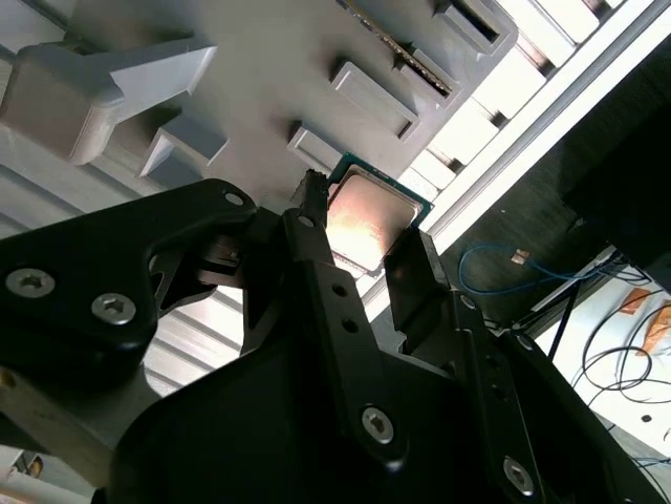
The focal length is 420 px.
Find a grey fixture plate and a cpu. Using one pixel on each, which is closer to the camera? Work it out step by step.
Grey fixture plate: pixel (261, 75), depth: about 25.5 cm
Cpu: pixel (367, 215), depth: about 15.1 cm
Depths: 15.1 < 25.5
Answer: cpu
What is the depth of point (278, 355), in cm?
7.7
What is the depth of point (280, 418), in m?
0.07
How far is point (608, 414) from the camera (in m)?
1.46
